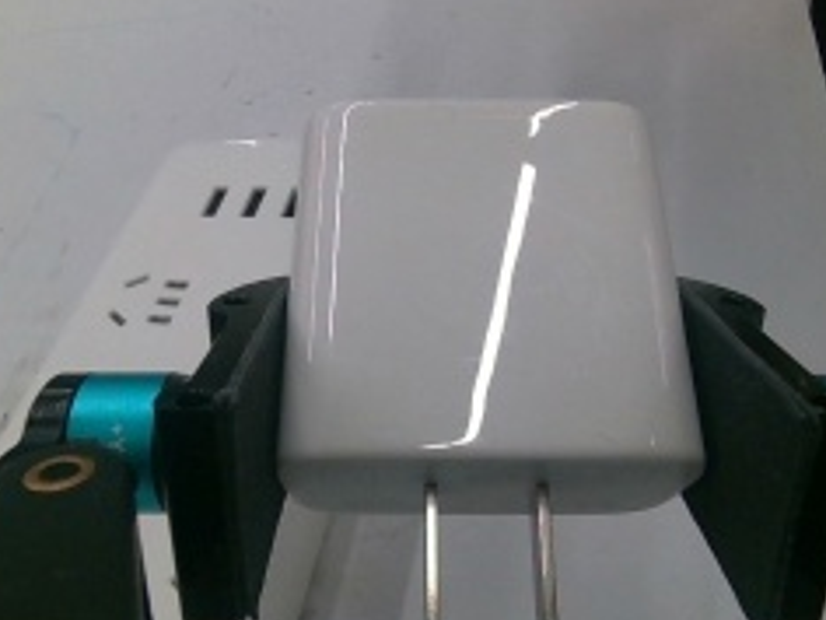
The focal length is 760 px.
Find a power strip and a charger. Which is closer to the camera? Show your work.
Power strip: pixel (194, 285), depth ≈ 22.3 cm
Charger: pixel (481, 306), depth ≈ 9.4 cm
Compare the depths: 9.4 < 22.3
Closer: charger
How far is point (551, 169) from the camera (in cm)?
10.3
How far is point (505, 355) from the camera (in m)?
0.092
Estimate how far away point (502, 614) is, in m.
0.178
